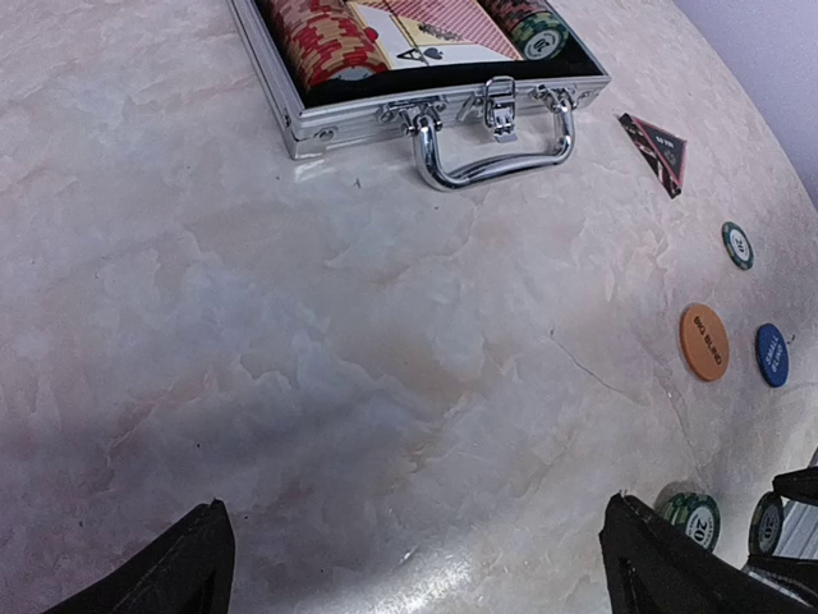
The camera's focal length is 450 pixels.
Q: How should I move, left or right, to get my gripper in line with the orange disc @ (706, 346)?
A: right
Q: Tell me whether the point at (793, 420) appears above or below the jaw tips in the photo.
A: above
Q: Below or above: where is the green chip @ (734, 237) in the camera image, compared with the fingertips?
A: above
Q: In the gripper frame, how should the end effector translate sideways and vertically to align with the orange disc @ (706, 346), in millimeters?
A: right by 181; down by 37
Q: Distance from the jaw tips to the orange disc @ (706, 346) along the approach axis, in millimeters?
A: 138
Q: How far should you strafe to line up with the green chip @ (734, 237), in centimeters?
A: right by 25.3
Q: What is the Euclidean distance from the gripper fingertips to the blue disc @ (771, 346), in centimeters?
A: 31.8
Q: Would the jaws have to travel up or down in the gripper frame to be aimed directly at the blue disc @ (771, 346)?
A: down
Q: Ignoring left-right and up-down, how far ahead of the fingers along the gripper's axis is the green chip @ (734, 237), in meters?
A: 0.218
